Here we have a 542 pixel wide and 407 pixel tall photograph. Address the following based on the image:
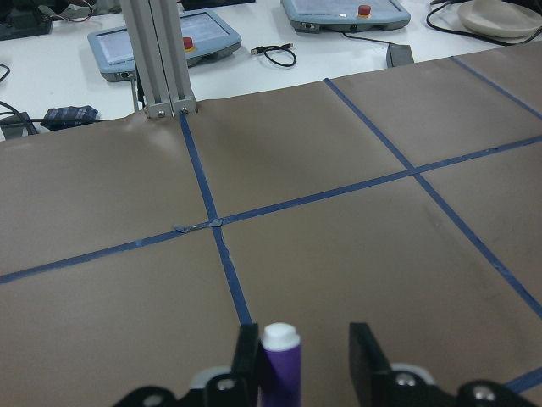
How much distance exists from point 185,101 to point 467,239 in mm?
389

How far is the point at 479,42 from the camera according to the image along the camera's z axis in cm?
89.8

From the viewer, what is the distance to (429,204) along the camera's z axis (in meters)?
0.43

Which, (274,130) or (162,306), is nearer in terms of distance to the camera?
(162,306)

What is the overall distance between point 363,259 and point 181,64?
33.5cm

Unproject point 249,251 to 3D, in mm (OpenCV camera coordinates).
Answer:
(-24, 46, 387)

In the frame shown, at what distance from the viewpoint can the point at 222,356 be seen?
0.31 m

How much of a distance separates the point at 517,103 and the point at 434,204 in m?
0.27

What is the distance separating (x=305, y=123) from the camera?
541 millimetres

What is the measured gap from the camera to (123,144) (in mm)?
510

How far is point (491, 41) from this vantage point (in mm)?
899

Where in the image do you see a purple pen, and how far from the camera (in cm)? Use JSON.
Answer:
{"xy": [280, 363], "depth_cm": 14.3}

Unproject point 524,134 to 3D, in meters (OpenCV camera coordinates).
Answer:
(0.333, -0.094, 0.519)

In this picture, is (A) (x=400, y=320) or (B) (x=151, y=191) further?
(B) (x=151, y=191)

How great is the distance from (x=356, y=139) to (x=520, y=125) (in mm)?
229

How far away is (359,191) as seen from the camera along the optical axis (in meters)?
0.45

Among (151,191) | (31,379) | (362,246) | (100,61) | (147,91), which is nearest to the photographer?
(31,379)

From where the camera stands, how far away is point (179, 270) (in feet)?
1.22
